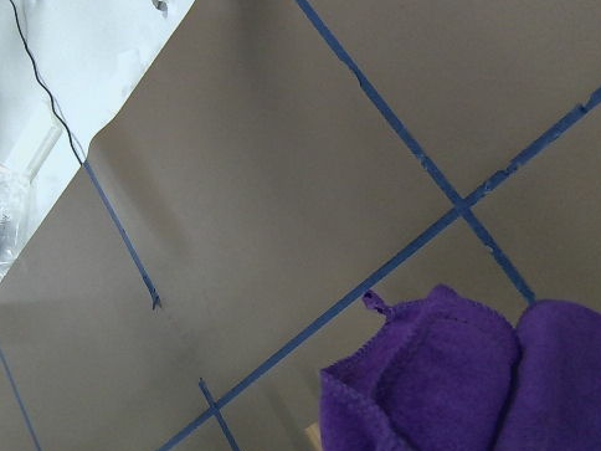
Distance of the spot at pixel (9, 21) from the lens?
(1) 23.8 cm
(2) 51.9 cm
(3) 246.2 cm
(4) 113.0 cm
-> 4
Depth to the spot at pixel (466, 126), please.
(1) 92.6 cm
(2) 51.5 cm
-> 2
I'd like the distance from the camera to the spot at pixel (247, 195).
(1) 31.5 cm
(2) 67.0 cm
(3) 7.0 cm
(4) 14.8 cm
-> 2
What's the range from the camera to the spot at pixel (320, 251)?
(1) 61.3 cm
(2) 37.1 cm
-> 1
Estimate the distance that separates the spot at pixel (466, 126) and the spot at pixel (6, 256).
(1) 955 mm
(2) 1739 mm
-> 1
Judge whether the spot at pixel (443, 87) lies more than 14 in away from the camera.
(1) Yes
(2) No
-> 1
